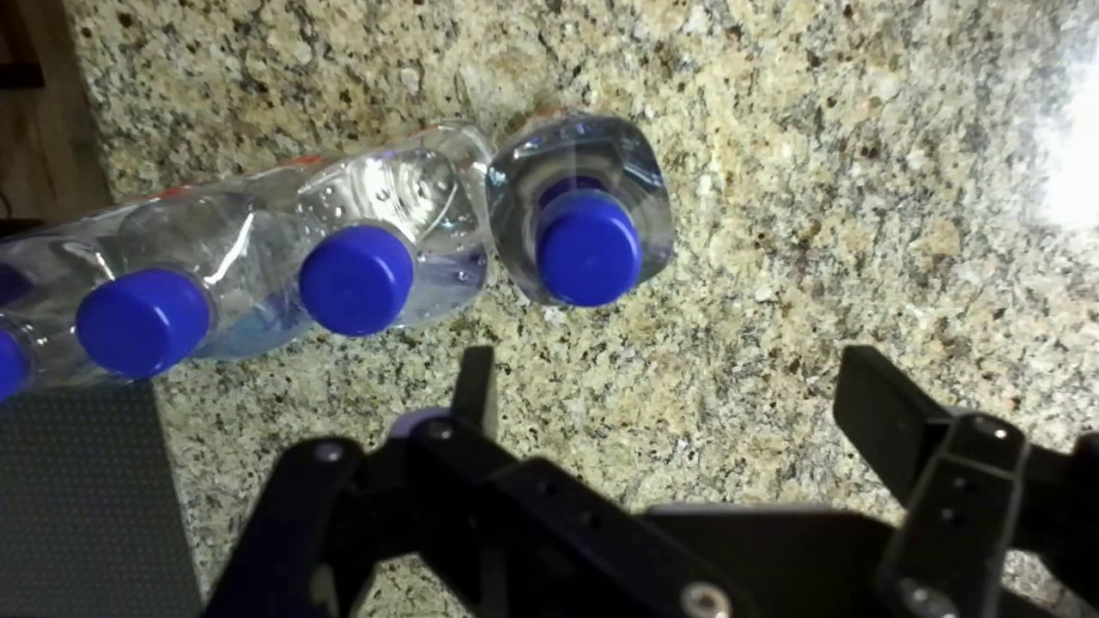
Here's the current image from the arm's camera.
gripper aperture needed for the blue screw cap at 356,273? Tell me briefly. Best guess: 0.030m.
